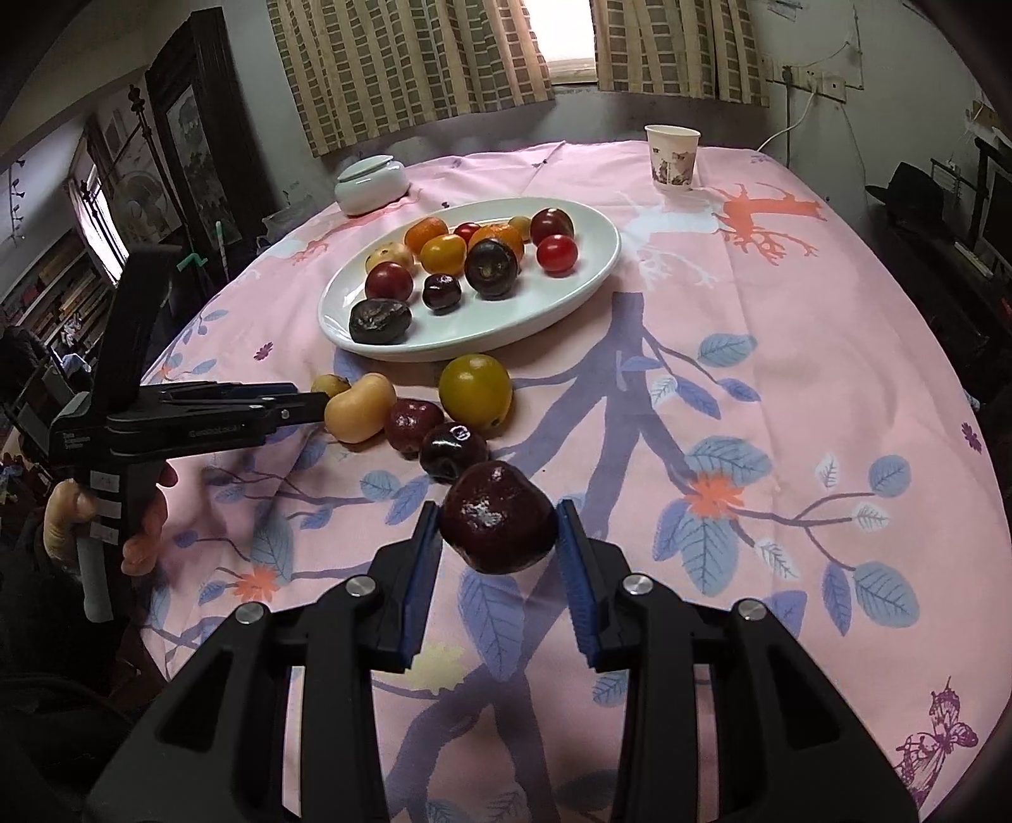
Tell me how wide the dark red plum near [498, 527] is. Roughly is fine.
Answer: 3cm.
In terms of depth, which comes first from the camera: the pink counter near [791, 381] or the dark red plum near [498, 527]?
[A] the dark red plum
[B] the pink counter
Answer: A
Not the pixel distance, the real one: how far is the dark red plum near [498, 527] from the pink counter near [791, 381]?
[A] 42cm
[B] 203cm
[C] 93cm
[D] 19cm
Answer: D
